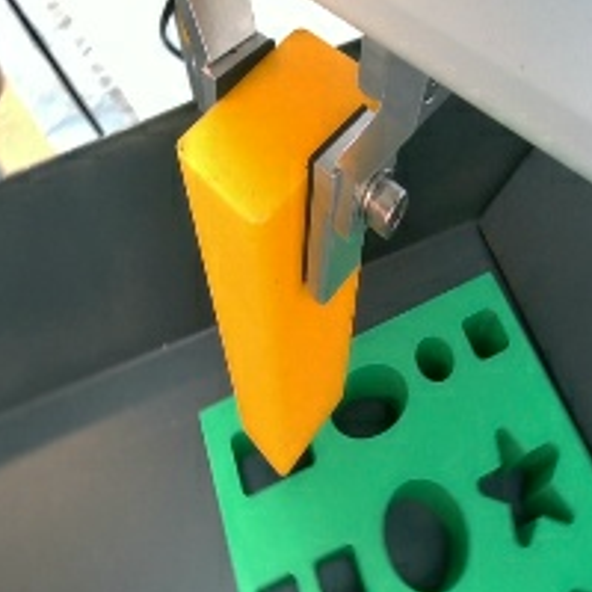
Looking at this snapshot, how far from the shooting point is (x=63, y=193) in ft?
0.99

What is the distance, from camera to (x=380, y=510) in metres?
0.30

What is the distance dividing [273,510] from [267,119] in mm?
226

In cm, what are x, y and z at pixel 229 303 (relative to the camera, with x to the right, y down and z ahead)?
(-2.2, 0.2, 14.9)

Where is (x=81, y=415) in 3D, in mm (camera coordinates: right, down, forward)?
(-183, 77, 376)

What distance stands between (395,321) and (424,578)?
13.8cm

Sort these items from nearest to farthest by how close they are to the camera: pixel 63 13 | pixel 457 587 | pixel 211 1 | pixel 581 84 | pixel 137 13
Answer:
pixel 581 84
pixel 211 1
pixel 457 587
pixel 63 13
pixel 137 13

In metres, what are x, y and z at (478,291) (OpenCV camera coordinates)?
(0.134, -0.002, 0.354)

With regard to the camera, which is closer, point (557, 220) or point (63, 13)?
point (63, 13)

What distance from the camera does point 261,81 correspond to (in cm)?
12.5

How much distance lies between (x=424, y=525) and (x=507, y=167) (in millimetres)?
234

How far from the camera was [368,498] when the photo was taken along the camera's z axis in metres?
0.30

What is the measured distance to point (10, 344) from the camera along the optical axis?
344mm

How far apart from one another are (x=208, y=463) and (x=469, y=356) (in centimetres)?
20.4

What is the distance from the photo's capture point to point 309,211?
121 mm

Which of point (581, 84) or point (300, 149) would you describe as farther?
point (300, 149)

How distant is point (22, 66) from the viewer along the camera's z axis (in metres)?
0.37

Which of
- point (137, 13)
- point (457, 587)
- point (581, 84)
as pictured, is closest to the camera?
point (581, 84)

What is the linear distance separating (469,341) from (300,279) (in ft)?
0.88

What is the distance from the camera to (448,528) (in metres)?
0.33

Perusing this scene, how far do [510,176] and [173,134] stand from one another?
0.938 ft

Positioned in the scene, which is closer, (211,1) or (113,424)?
(211,1)

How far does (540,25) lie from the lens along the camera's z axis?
68 mm
